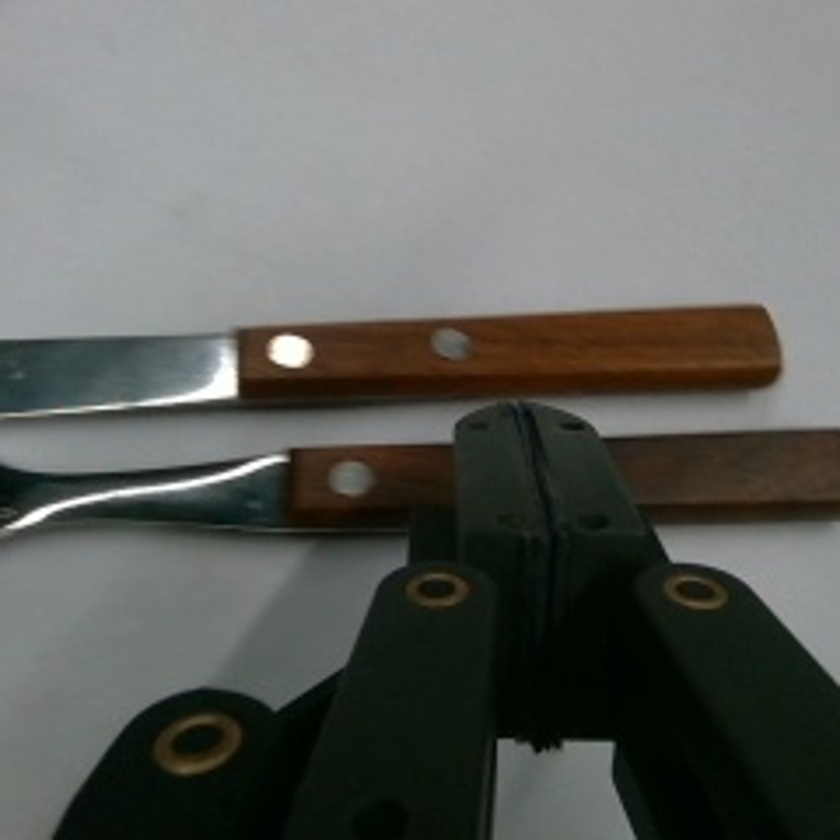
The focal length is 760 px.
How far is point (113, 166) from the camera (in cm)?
15.3
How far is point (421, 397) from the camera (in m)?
0.134
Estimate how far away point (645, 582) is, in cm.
7.2
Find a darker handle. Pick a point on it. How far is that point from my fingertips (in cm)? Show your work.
Where the fingertips would meet: pixel (516, 470), depth ≈ 11.4 cm
Darker handle: pixel (649, 351), depth ≈ 13.6 cm
Forward = object depth - fingertip depth = 13.6 - 11.4 = 2.2 cm
Right of the fingertips ≈ 2.6 cm
Down from the fingertips ≈ -2.0 cm
Straight-line distance = sqrt(forward^2 + right^2 + down^2) = sqrt(2.2^2 + 2.6^2 + (-2.0)^2) = 3.9 cm
